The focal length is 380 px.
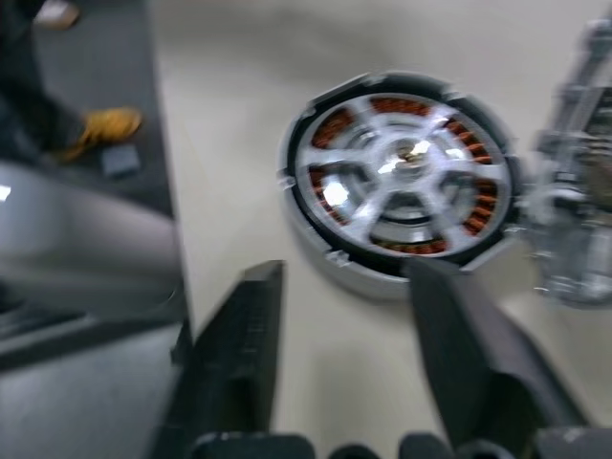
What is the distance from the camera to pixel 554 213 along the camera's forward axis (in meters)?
0.120

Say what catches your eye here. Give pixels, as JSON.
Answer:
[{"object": "shoe", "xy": [111, 124]}]

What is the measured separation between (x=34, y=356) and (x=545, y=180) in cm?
100.7

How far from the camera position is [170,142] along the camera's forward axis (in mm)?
186

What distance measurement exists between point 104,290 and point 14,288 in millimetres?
63

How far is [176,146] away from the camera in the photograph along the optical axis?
0.185 meters

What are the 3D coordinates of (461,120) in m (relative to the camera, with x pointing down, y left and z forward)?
(-0.045, -0.067, 0.157)

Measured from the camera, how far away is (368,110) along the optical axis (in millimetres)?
161

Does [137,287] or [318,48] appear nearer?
[318,48]

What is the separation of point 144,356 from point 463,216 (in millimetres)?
831

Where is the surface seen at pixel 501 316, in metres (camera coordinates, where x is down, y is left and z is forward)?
(0.017, -0.038, 0.071)

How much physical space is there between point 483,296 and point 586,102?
8.1 centimetres

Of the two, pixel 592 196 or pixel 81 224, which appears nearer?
pixel 592 196

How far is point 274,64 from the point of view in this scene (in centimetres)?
20.8

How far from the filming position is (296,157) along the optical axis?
0.505ft

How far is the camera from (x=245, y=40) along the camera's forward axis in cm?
21.6

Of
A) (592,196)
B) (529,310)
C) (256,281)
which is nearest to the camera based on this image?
(256,281)

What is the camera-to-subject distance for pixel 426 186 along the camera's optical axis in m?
0.145
